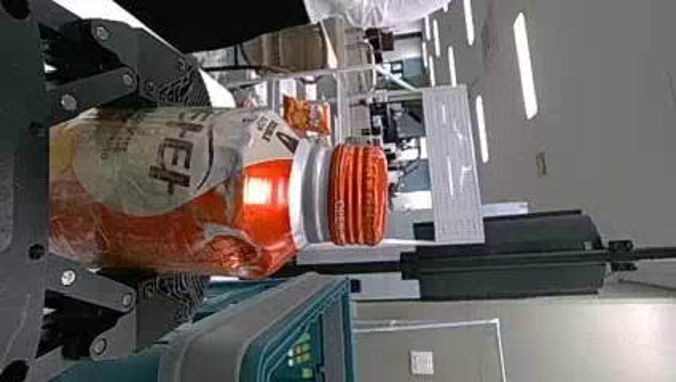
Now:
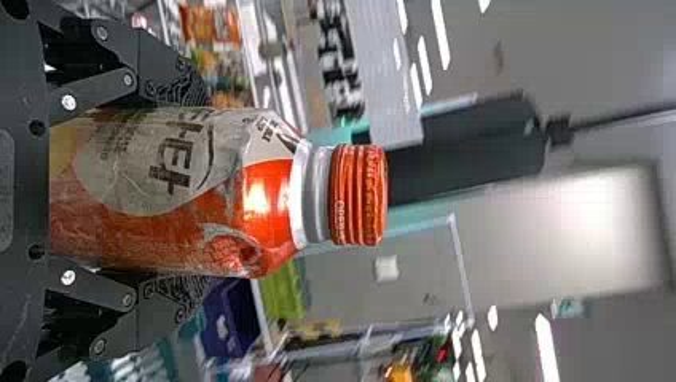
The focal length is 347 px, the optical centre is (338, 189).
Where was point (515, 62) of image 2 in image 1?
[560, 171]
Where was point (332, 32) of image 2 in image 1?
[378, 116]
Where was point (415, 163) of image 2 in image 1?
[476, 262]
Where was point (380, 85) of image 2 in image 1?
[448, 185]
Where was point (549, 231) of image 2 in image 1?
[599, 350]
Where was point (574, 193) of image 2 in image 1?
[628, 314]
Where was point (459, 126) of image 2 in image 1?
[520, 233]
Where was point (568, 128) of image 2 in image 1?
[632, 250]
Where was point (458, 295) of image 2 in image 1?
out of view
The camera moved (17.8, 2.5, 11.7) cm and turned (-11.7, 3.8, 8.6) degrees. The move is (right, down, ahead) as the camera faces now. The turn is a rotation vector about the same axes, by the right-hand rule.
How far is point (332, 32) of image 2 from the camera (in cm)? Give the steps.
In image 1: (378, 116)
Lens distortion: small
Corrected for the turn = (378, 116) rotated by (11.7, -3.8, -8.6) degrees = (339, 34)
Shift in x = 339 - 332 = 7 px, too small to triangulate
Estimated depth: about 819.4 cm
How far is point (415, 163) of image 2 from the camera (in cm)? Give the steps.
In image 1: (476, 262)
Lens distortion: small
Corrected for the turn = (476, 262) rotated by (11.7, -3.8, -8.6) degrees = (452, 171)
Shift in x = 452 - 415 = 37 px
Pixels from centre = 452 - 338 = 114 px
Depth = (focal length * move right - pixels from centre * move ahead) / shift = (347 * 17.8 - 114 * 11.7) / 37 = (6176.6 - 1333.8) / 37 = 4842.8 / 37 = 130.9 cm
